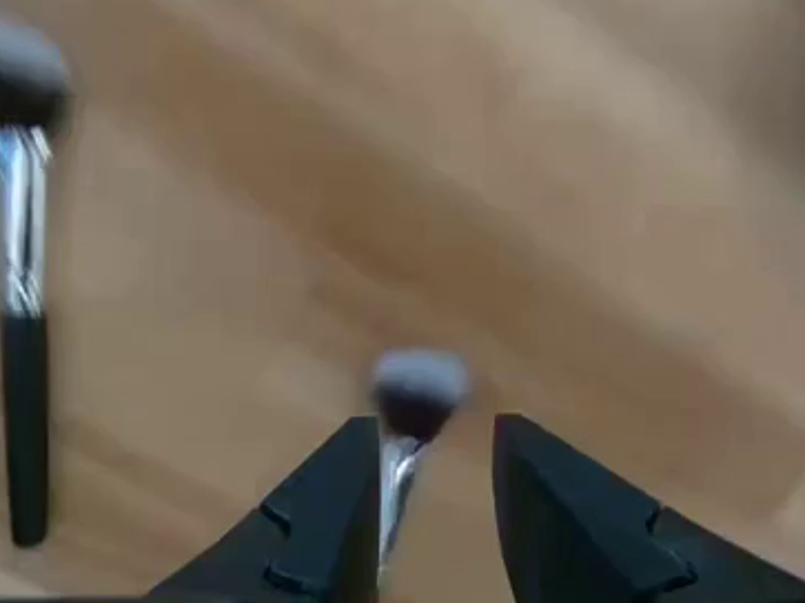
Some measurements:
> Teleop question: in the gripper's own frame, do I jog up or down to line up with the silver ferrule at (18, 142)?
up
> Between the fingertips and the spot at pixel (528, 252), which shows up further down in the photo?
the fingertips
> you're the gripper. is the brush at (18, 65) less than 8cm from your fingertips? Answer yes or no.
no
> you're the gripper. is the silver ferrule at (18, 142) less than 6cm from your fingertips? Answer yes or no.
no
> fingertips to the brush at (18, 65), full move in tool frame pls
10.1cm left, 5.2cm up and 9.5cm forward
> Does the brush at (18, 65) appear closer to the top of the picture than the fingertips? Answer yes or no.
yes
